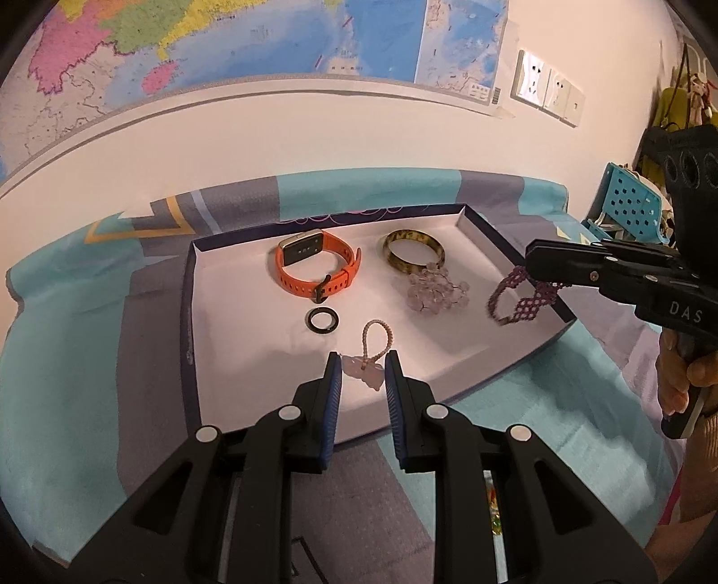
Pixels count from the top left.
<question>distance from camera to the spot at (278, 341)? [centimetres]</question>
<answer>18.3 centimetres or so.</answer>
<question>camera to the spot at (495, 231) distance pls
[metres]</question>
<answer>0.270 metres from the camera.</answer>
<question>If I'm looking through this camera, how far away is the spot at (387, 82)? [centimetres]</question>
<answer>About 24.4 centimetres from the camera.</answer>
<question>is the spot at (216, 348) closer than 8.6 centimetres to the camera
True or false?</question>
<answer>False.</answer>
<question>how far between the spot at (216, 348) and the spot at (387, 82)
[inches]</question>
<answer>About 12.2 inches, straight-line.</answer>
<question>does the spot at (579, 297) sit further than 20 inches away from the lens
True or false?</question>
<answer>False.</answer>
